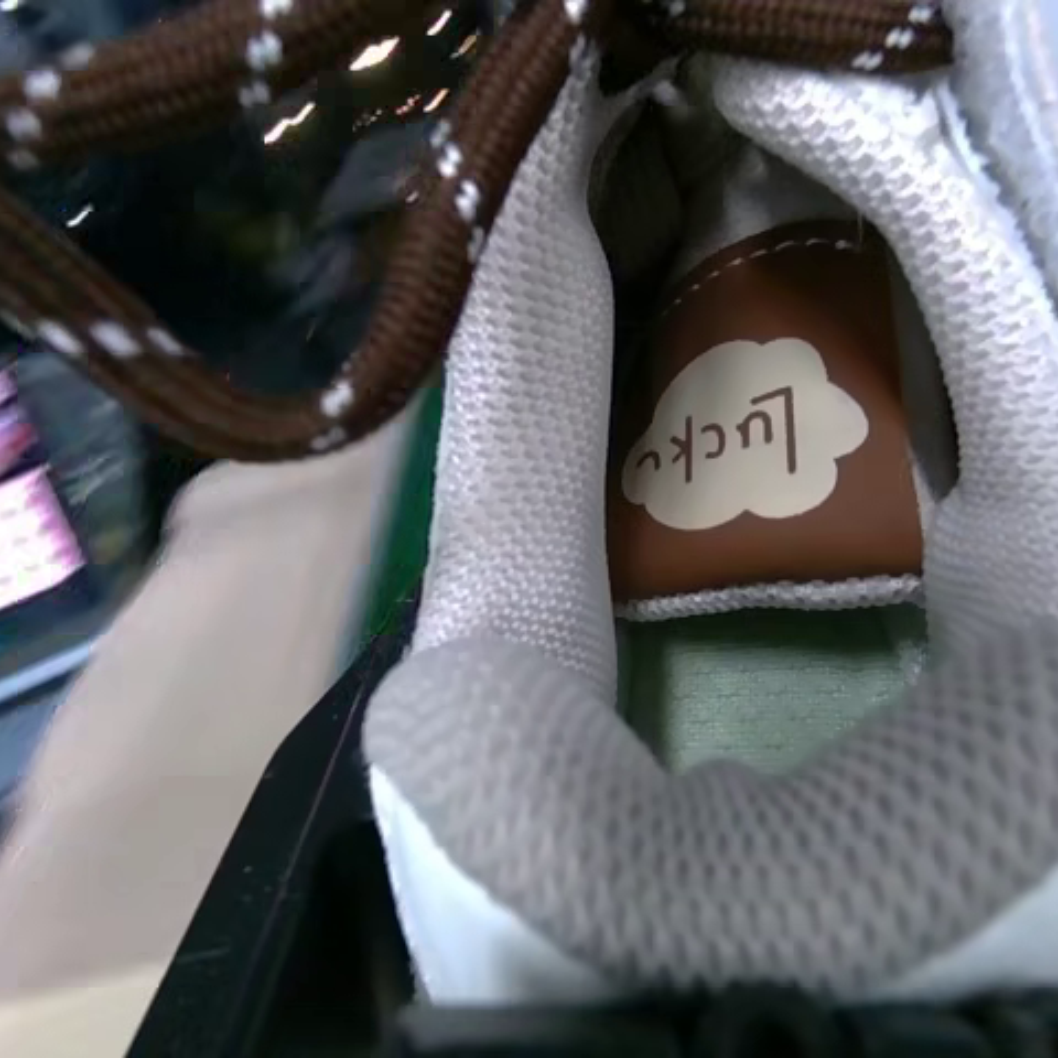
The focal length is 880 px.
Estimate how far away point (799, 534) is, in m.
0.080
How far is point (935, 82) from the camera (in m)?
0.062
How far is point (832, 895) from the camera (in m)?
0.056
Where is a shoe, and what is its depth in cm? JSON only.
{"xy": [787, 688], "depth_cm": 8.8}
